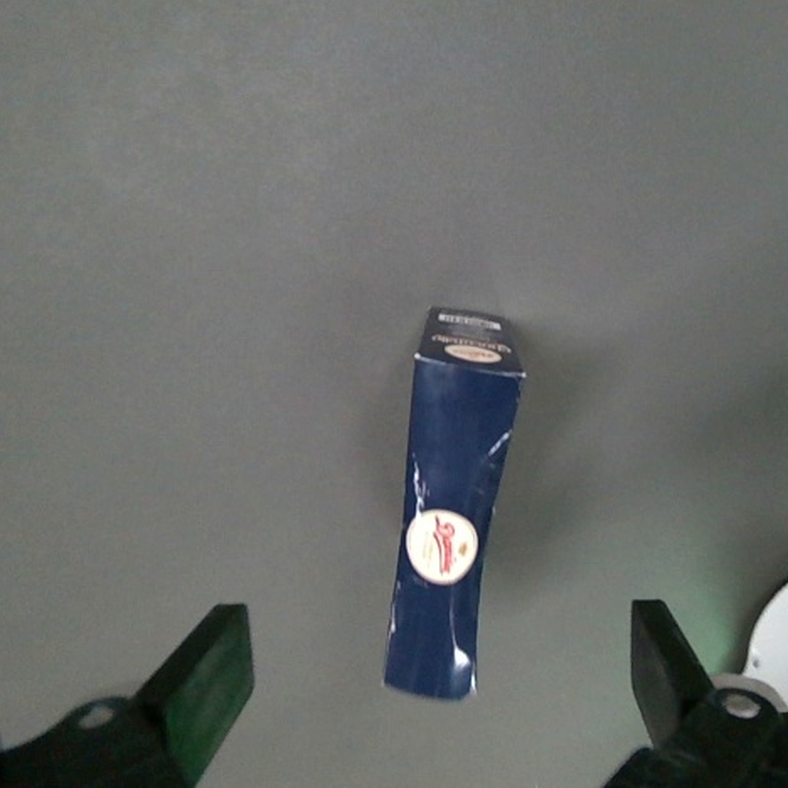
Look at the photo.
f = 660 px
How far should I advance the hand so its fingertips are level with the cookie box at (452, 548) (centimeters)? 8.9 centimeters
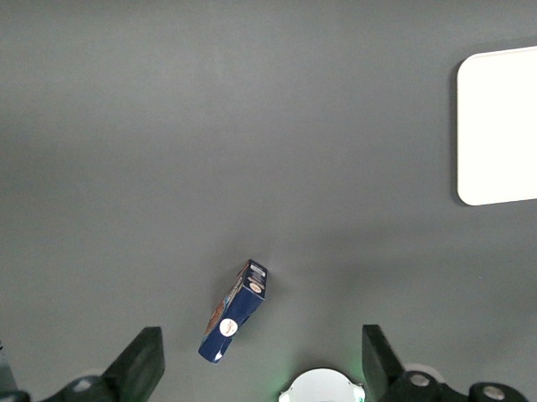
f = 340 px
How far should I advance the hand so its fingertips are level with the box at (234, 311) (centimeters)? 38.1 centimeters
